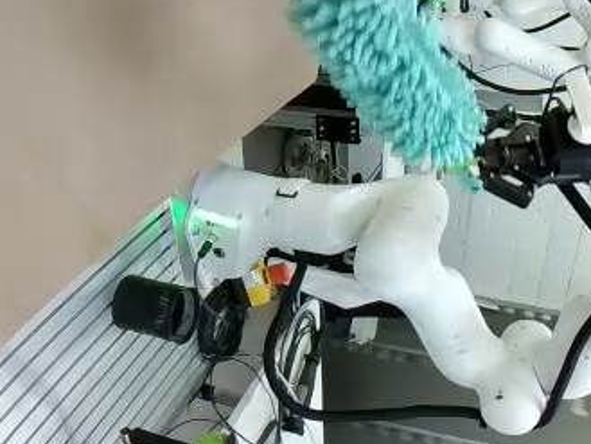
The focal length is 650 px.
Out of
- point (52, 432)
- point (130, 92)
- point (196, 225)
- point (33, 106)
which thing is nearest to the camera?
point (33, 106)

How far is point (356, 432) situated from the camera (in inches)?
124.13

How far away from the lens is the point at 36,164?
0.529 m

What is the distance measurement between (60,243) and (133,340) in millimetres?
402

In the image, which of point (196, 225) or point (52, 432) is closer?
point (52, 432)

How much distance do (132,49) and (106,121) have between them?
80mm

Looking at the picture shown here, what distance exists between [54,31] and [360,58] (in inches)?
10.33

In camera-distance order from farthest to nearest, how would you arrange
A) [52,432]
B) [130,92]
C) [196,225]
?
[196,225], [52,432], [130,92]

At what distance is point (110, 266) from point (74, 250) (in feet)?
0.901

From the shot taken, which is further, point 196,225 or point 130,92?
point 196,225

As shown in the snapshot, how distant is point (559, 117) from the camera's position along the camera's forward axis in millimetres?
638

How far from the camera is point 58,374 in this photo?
30.75 inches

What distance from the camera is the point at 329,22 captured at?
450mm

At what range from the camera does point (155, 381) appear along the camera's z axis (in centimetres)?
101.7

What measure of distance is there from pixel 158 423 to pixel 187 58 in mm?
608

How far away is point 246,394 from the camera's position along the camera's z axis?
4.047 ft

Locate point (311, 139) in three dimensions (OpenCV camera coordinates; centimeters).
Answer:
(5.0, -27.5, 213.9)

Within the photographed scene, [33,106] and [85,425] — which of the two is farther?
[85,425]

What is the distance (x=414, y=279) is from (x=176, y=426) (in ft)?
1.727

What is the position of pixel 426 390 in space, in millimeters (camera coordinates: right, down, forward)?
(700, 908, 3351)

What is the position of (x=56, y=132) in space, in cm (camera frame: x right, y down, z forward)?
(-21.1, -8.1, 54.5)

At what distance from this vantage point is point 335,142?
209.6cm

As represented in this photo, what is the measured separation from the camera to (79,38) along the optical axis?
1.805ft
